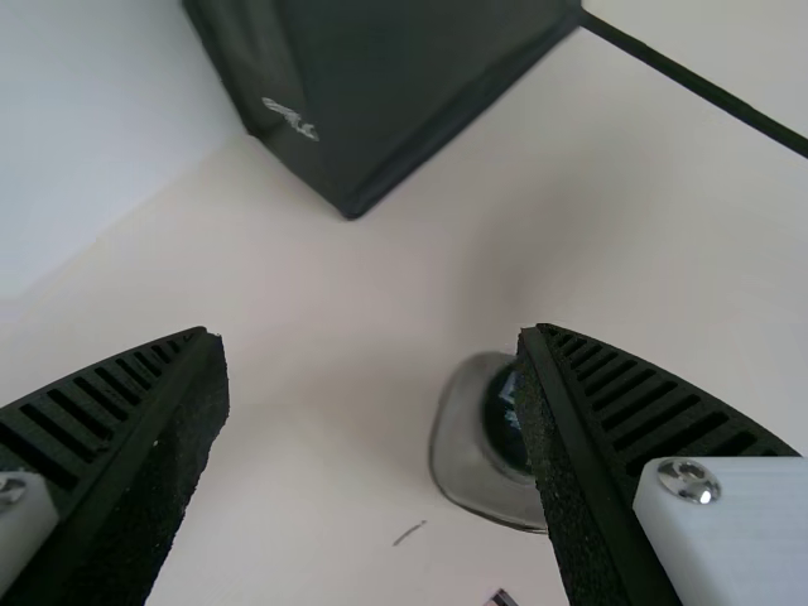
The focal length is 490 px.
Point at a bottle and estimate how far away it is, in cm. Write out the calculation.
Pixel: (462, 457)
Opposite edges: (462, 362), (492, 520)
Apparent span = sqrt((492 - 462)^2 + (520 - 362)^2) = 161 px
True span: about 9.6 cm
Distance = focal length * true span / apparent span = 490 * 9.6 / 161 = 29.2 cm
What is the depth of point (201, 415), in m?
0.105
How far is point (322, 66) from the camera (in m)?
0.262
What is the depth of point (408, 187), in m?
0.374
